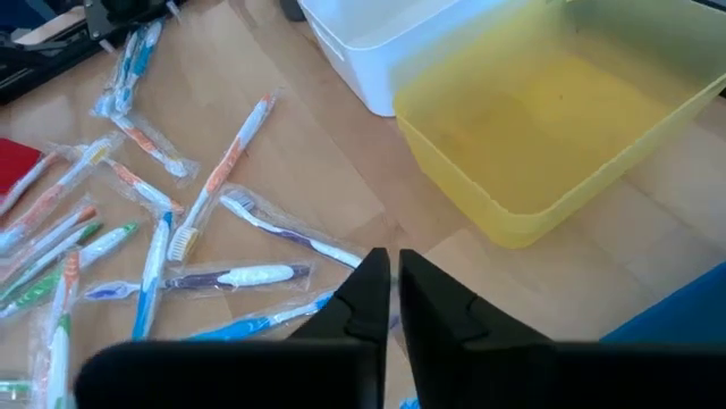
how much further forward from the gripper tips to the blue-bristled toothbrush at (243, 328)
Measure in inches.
4.3 in
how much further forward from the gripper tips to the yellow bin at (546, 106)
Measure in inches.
8.1 in
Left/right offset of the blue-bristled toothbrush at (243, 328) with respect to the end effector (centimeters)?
left 9.2 cm
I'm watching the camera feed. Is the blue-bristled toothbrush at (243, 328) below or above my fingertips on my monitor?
below
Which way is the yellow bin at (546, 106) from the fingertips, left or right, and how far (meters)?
right 0.137 m
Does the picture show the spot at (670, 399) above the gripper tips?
no
